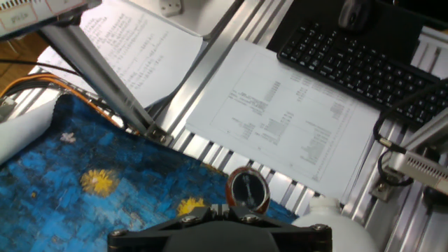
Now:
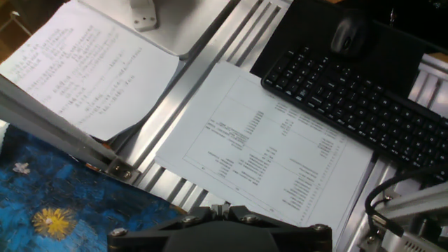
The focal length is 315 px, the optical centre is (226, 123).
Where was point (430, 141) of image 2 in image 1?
[431, 100]
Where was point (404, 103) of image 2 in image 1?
[406, 69]
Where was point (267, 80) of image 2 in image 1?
[282, 53]
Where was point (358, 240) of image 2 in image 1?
[370, 188]
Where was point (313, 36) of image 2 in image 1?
[322, 14]
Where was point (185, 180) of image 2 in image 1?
[212, 143]
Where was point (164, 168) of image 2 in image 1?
[193, 133]
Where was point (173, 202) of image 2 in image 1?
[203, 161]
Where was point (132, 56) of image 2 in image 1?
[160, 39]
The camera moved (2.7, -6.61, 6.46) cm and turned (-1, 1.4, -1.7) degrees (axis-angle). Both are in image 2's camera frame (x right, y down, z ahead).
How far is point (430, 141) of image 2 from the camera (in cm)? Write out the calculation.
Match in image 1: (431, 100)
Lens distortion: small
Without the rotation = (431, 100) rotated by (1, -1.4, 1.7) degrees = (421, 101)
Shift in y = 101 − 141 = -40 px
Pixels from centre = 101 − 123 = -22 px
Depth = (focal length × move down − pixels from centre × move ahead) ÷ shift = (315 × (-6.61) − (-22) × 6.46) ÷ (-40) = (-2082.15 − (-142.12)) ÷ (-40) = -1940.03 ÷ (-40) = 48.5 cm
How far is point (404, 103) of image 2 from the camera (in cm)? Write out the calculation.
Match in image 1: (406, 69)
Lens distortion: small
Without the rotation = (406, 69) rotated by (1, -1.4, 1.7) degrees = (398, 69)
Shift in y = 69 − 103 = -34 px
Pixels from centre = 69 − 123 = -54 px
Depth = (focal length × move down − pixels from centre × move ahead) ÷ shift = (315 × (-6.61) − (-54) × 6.46) ÷ (-34) = (-2082.15 − (-348.84)) ÷ (-34) = -1733.31 ÷ (-34) = 51.0 cm
